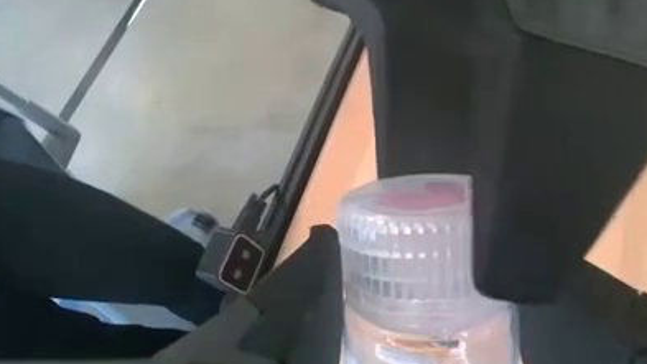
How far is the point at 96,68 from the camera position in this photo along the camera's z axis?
2.216m

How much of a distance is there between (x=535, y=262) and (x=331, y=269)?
3.1cm

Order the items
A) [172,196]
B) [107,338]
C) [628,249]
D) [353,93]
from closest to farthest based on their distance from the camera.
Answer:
[628,249]
[353,93]
[107,338]
[172,196]

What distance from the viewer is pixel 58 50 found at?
2353 mm

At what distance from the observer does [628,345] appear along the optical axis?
60 mm

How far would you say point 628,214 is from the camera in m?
0.383

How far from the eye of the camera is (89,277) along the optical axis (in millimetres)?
881

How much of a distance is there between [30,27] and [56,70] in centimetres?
42.1

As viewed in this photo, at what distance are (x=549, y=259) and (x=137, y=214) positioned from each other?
0.969 meters

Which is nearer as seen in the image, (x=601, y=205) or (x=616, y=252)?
(x=601, y=205)

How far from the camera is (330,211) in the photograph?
1.618ft

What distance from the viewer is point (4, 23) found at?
2644 millimetres

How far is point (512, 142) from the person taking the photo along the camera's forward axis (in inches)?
2.59

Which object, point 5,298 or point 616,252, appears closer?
point 616,252

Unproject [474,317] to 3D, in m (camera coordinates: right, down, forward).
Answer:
(0.026, 0.023, 0.089)

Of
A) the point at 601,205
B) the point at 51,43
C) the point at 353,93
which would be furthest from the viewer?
the point at 51,43

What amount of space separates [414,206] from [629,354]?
4.0 cm

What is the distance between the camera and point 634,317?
6.5 cm

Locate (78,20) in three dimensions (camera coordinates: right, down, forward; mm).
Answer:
(-1068, -711, 2412)

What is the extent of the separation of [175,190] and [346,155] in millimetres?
1318

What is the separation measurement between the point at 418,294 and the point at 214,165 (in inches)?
65.77

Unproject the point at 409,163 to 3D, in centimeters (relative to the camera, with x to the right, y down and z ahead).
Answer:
(1.8, -0.4, 10.9)

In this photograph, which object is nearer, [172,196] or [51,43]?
[172,196]
